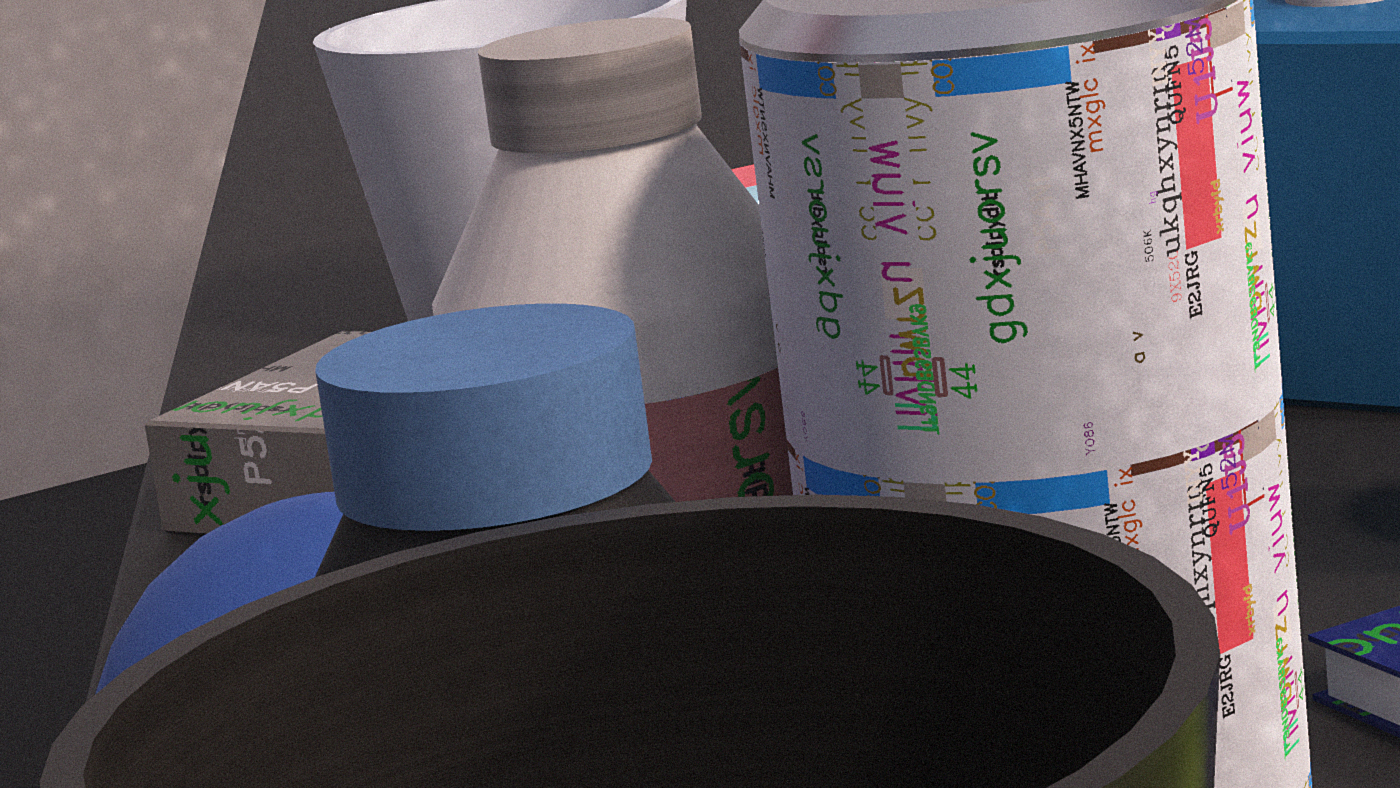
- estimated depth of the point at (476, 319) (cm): 30.6
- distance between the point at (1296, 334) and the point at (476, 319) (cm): 34.5
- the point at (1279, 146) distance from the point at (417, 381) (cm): 35.7
